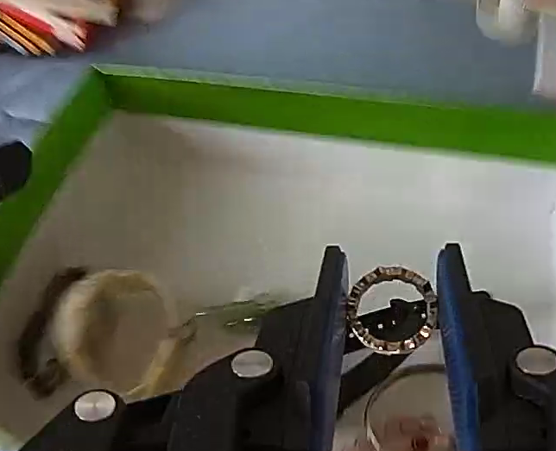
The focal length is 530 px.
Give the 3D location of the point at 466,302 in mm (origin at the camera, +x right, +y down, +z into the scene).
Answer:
(35, 16, 97)

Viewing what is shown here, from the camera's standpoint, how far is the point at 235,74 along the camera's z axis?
40.4 cm

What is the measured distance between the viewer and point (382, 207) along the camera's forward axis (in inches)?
11.46

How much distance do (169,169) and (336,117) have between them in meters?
0.13

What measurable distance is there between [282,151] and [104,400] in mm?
225

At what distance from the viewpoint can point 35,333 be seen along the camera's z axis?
0.902 feet

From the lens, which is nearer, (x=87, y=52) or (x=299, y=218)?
(x=299, y=218)

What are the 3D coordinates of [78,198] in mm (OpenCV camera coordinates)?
(-121, -12, 305)

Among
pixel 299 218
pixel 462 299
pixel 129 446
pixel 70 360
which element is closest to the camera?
pixel 129 446

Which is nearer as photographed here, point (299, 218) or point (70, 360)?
point (70, 360)

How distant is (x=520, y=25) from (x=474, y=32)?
0.04m

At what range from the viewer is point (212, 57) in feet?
1.38

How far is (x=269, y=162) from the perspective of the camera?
30.1 cm

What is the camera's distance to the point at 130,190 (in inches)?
13.08

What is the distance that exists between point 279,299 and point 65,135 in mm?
150

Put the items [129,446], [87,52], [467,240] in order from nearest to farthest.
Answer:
[129,446] < [467,240] < [87,52]

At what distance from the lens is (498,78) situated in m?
0.35

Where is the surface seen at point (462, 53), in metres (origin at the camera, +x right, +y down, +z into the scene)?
(0.140, -0.131, 0.375)

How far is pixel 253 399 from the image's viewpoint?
0.08 metres

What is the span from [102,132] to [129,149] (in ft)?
0.07

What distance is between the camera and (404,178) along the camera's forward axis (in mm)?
276

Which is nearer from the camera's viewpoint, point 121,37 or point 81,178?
point 81,178
